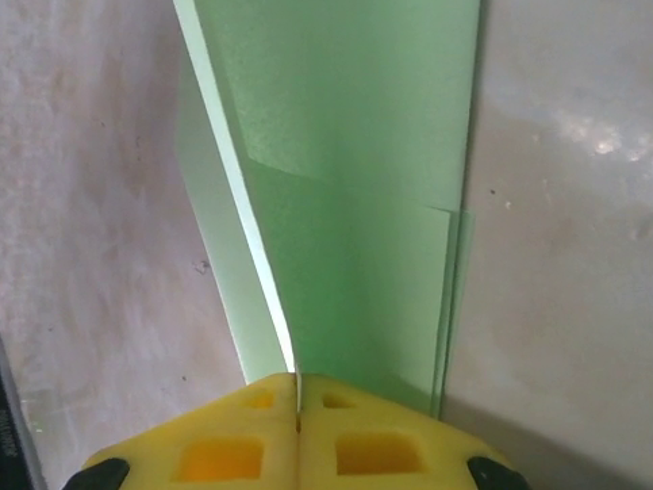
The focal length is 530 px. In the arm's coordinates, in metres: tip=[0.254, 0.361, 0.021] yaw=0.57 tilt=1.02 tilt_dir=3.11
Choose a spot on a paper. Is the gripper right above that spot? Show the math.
Paper: at (358, 72)
Where the gripper would land: (341, 390)
Offset right in the picture ≈ 0.016 m
Offset up in the picture ≈ 0.055 m
Picture right, in the arm's axes = (cos(yaw), sin(yaw)) = (cos(0.57), sin(0.57)) = (0.842, 0.540)
Picture up, in the arm's axes = (-sin(yaw), cos(yaw)) = (-0.540, 0.842)
Move = offset right * picture right + offset up * picture up = 0.016 * (0.842, 0.540) + 0.055 * (-0.540, 0.842) = (-0.016, 0.055) m
New position = tip + move = (0.254, 0.361) + (-0.016, 0.055) = (0.238, 0.416) m
Distance to move = sqrt((-0.016)^2 + 0.055^2) = 0.057 m
Lined up (within 0.02 m)? 0.057 >= 0.02, so no
